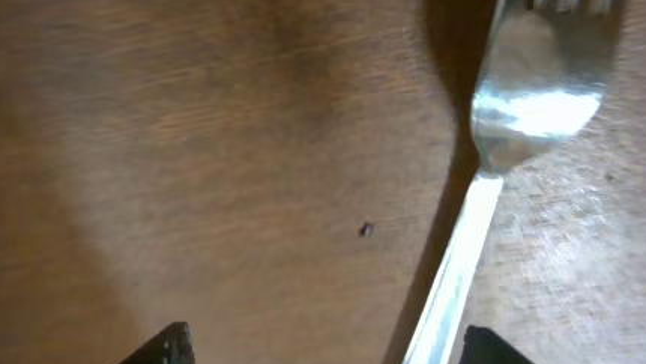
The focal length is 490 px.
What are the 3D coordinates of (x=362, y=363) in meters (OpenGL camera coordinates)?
(0.014, -0.063, -0.171)

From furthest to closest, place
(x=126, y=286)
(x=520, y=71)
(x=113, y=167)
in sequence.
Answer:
(x=126, y=286)
(x=113, y=167)
(x=520, y=71)

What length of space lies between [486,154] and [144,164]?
0.291 ft

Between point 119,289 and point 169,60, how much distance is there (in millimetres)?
78

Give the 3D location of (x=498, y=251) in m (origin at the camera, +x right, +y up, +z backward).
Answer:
(0.052, -0.021, -0.144)

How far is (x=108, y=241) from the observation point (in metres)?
0.144

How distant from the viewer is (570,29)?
10.4cm

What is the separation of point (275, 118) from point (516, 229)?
0.076 m

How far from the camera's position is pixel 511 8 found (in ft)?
0.342

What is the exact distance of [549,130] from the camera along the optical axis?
0.110 meters

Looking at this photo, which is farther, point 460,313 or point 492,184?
point 460,313

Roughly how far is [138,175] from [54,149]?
0.88 inches

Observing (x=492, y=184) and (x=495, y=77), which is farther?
(x=492, y=184)

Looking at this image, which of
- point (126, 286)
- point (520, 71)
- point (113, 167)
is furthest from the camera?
point (126, 286)

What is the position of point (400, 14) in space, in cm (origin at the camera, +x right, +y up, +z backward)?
(1.8, 3.8, -10.9)

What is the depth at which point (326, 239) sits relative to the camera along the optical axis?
143mm

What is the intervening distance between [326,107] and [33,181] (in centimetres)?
8.3

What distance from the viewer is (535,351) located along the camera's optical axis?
166 mm

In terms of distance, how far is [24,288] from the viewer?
6.07 inches

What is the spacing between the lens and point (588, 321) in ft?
0.521

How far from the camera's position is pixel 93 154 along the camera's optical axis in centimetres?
12.9

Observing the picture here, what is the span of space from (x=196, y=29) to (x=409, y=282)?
3.74 inches

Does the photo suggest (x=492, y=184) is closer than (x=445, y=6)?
No
